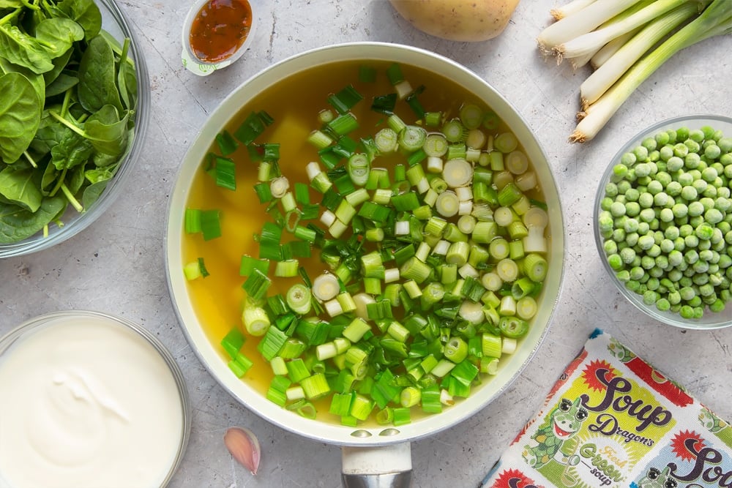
[request] From where this photo was taken, how far away is the garlic clove at pixel (x=243, y=447) (inches)? No need to be exact. Tell me briefly.
[reply] 20 inches, roughly.
[request] what depth is the fresh spinach leaf at pixel (x=98, y=77) at
Use inches. No need to be exact. Tell me briefly.
[reply] 18 inches from the camera.
[request] What's the as-the-crow-flies distance from the fresh spinach leaf at pixel (x=98, y=77) to the spot at (x=55, y=55) (inches)? No need to be exact. Tell me briefly.
[reply] I get 1 inch.
[request] Find out if the spot at (x=471, y=334) is farther than 8 inches from the camera
Write 1 for yes and 0 for no.
[reply] 1
[request] Next, the distance between the spot at (x=378, y=134) and the spot at (x=471, y=334). Use inches. No need to be exact. Tell me briefly.
[reply] roughly 5 inches
[request] Depth reading at the spot at (x=378, y=134) (inches)? No need to be exact. Tell me briefly.
[reply] Close to 19 inches.
